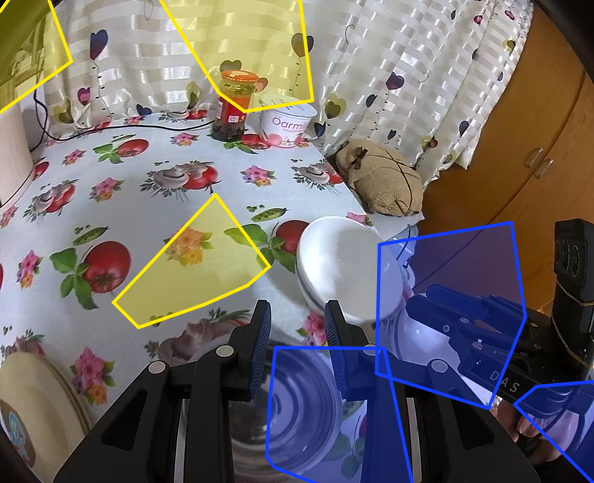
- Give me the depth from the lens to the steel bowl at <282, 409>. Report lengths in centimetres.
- 17.1 centimeters
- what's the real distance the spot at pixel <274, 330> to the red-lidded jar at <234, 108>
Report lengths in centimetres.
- 35.6 centimeters
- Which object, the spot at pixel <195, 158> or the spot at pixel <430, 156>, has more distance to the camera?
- The spot at pixel <430, 156>
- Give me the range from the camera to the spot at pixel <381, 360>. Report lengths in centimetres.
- 6.9 centimeters
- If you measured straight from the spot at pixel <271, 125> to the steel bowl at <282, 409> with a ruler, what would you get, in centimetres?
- 43.9 centimeters
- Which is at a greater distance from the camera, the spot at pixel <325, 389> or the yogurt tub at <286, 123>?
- The yogurt tub at <286, 123>
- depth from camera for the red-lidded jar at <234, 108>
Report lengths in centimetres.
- 33.3 centimeters
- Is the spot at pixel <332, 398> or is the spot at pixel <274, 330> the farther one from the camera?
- The spot at pixel <274, 330>
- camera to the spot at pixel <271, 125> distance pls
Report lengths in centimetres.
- 38.7 centimeters
